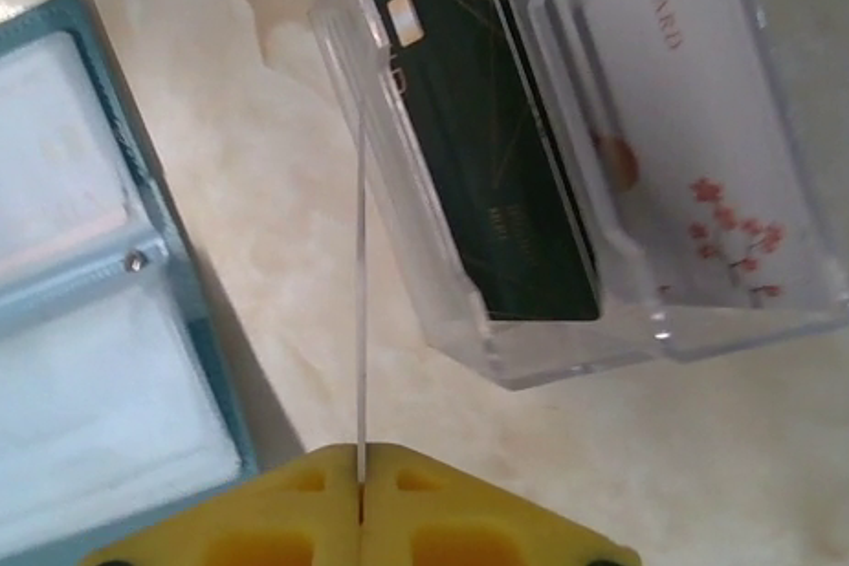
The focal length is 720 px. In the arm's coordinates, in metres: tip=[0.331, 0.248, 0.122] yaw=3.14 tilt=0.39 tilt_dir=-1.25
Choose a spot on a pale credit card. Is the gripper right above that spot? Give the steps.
Pale credit card: at (666, 66)
Going straight down, the gripper lands at: (411, 303)
Error right in the image ≈ 0.054 m
Error up in the image ≈ 0.059 m
Image right, in the arm's axes = (cos(yaw), sin(yaw)) = (cos(3.14), sin(3.14)) = (-1.000, 0.002)
Image up, in the arm's axes = (-sin(yaw), cos(yaw)) = (-0.002, -1.000)
Move = error right · image right + error up · image up = 0.054 · (-1.000, 0.002) + 0.059 · (-0.002, -1.000) = (-0.054, -0.059) m
Goal = tip + move = (0.331, 0.248) + (-0.054, -0.059) = (0.277, 0.189) m
Length of the move = √((-0.054)² + (-0.059)²) = 0.080 m
Lined up (within 0.02 m)? 0.080 ≥ 0.02, so no
